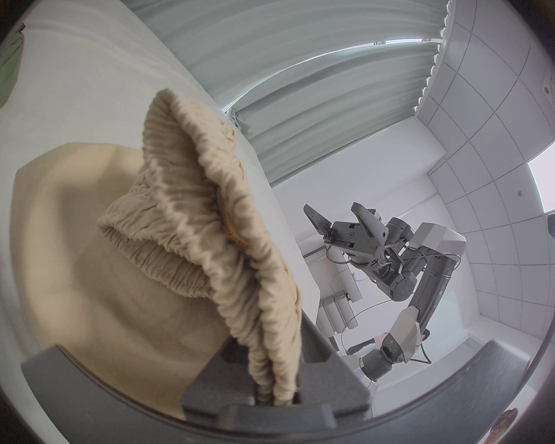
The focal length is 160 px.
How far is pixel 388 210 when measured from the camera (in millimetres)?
2387

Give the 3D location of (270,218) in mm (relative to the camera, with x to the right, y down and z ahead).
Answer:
(-34, -14, 711)

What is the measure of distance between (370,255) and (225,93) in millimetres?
1284

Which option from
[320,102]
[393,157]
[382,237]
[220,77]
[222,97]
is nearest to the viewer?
[382,237]

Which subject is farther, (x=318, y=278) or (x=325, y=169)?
(x=318, y=278)

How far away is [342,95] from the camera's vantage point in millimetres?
1194

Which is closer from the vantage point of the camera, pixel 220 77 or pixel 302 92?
pixel 220 77

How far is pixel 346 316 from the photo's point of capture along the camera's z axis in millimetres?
2096

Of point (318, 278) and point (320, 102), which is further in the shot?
point (318, 278)

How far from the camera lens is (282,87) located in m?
1.029

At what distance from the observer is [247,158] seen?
0.922 meters

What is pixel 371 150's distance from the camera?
6.372 feet

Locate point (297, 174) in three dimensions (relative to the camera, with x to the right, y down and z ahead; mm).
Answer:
(279, -664, 2182)

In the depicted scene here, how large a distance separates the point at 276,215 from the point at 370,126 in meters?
1.948

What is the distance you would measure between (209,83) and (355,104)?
4.680 feet

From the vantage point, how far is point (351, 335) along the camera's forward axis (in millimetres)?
2150

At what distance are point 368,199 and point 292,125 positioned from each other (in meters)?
1.419

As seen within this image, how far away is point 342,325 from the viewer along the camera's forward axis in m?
2.080

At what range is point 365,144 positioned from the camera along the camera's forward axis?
196.5cm

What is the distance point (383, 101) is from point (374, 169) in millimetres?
896

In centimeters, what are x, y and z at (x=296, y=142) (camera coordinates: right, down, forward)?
(22.0, -88.4, 165.8)

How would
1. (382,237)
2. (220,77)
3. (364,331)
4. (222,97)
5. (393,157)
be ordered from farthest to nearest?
1. (364,331)
2. (393,157)
3. (222,97)
4. (220,77)
5. (382,237)

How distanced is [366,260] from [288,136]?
1.613m
